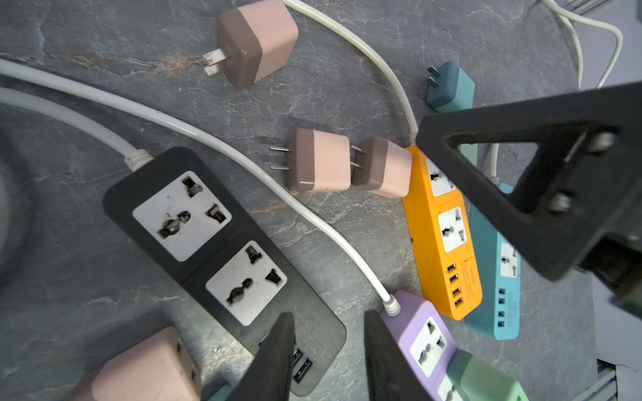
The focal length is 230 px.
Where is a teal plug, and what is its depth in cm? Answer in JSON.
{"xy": [451, 89], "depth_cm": 23.4}
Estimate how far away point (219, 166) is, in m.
0.158
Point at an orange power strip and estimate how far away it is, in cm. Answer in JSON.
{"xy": [433, 202], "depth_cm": 20.4}
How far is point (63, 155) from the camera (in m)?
0.124
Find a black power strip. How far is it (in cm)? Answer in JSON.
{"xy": [170, 205], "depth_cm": 11.9}
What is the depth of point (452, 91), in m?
0.234
